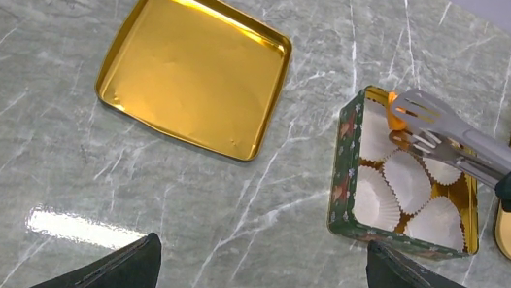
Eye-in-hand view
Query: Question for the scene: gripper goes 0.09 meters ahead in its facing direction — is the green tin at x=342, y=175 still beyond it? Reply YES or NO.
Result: YES
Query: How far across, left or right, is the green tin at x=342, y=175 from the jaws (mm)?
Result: It's 76 millimeters to the right.
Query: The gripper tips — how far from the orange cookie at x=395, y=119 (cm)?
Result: The gap is 30.6 centimeters.
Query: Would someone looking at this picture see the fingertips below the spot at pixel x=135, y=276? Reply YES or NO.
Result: NO.
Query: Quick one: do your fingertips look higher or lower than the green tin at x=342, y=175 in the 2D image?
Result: The fingertips are lower in the 2D image.
